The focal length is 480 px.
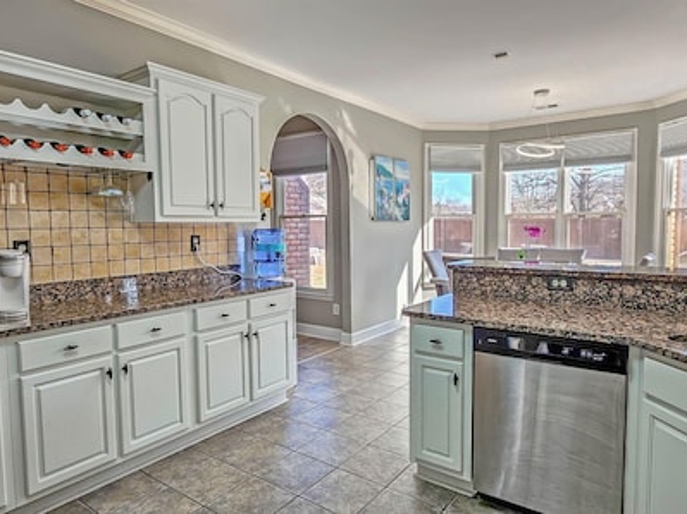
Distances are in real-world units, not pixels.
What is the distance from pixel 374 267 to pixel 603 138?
3.10 metres

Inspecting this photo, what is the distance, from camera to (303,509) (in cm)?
223

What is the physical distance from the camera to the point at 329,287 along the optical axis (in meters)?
5.35

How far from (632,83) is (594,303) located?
316 cm

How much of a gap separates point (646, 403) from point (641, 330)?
29 centimetres

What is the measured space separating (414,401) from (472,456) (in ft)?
1.21

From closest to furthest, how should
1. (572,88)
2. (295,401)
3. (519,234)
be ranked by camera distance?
(295,401) < (572,88) < (519,234)

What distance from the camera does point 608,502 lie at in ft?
6.26

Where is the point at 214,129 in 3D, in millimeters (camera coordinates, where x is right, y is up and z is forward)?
(-829, 821, 3101)

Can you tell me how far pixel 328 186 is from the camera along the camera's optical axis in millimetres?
5219

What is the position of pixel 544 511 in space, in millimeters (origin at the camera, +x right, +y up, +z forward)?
(884, -1116, 2080)

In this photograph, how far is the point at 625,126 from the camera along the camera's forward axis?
539cm

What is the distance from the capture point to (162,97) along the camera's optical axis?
2.81 m

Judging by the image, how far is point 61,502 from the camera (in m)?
2.30

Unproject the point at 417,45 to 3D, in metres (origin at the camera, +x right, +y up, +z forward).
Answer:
(0.55, 1.56, 3.50)

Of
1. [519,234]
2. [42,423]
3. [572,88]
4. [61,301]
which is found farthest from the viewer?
[519,234]

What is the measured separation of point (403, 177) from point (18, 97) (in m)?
4.06

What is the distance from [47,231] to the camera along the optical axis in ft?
8.68

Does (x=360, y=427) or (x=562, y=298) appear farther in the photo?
(x=360, y=427)

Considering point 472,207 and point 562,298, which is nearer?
point 562,298

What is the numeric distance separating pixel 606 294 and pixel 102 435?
260 cm

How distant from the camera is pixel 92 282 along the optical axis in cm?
284
